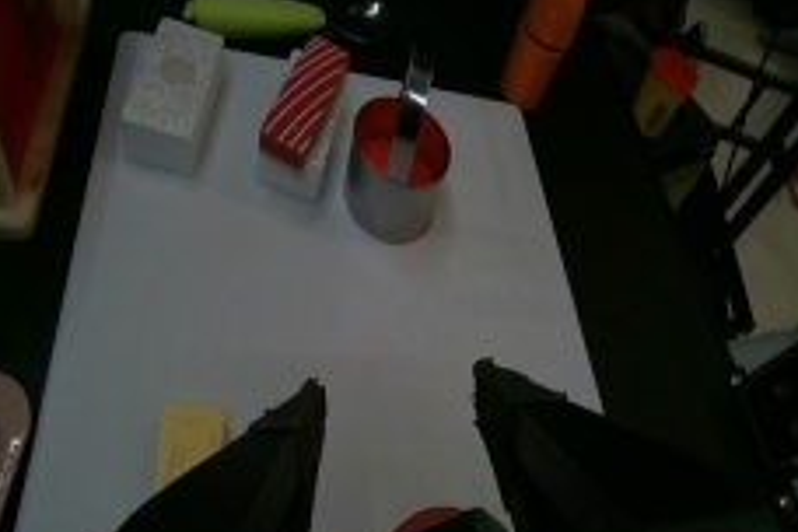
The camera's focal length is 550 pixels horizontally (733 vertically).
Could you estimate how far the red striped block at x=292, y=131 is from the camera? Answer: 29.4 cm
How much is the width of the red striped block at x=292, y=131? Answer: 2.8 cm
